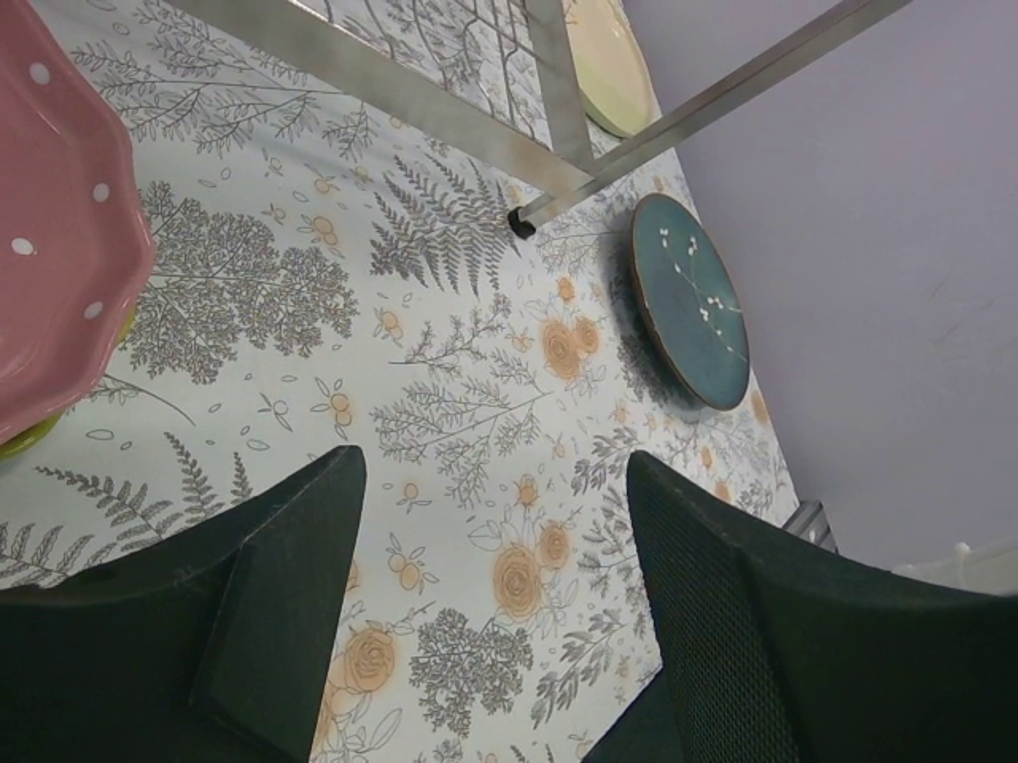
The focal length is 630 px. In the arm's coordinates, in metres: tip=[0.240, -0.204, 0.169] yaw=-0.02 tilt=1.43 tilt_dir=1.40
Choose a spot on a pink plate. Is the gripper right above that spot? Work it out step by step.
Pink plate: pixel (75, 242)
Going straight down, the gripper lands at: (212, 555)
Error right in the image ≈ -0.082 m
Error up in the image ≈ 0.086 m
Image right, in the arm's axes = (cos(yaw), sin(yaw)) = (cos(-0.02), sin(-0.02)) = (1.000, -0.020)
Image up, in the arm's axes = (-sin(yaw), cos(yaw)) = (0.020, 1.000)
Move = error right * image right + error up * image up = -0.082 * (1.000, -0.020) + 0.086 * (0.020, 1.000) = (-0.080, 0.088) m
Goal = tip + move = (0.240, -0.204) + (-0.080, 0.088) = (0.160, -0.116) m
Distance to move = sqrt((-0.080)^2 + 0.088^2) = 0.119 m
Lined up (within 0.02 m)? 0.119 >= 0.02, so no
